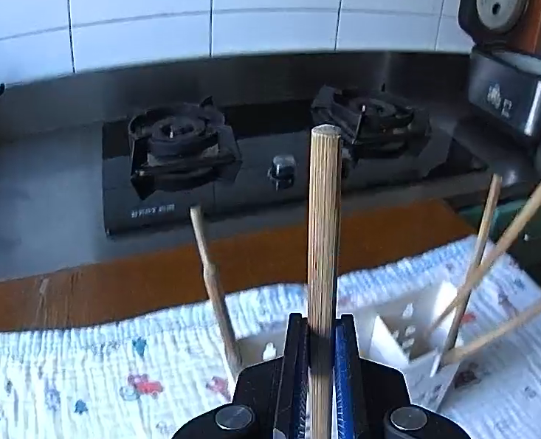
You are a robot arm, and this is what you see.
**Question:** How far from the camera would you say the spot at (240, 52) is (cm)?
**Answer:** 106.4

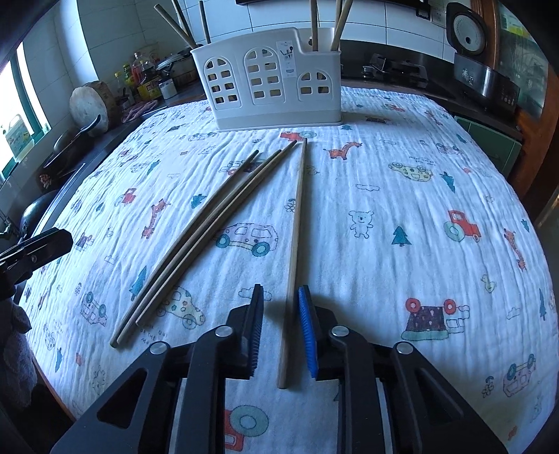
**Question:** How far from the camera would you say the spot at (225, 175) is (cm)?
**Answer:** 21.8

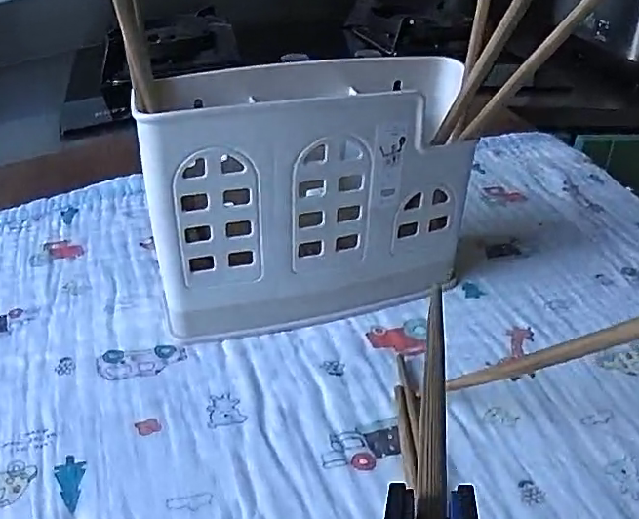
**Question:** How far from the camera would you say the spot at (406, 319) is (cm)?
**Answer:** 37.5

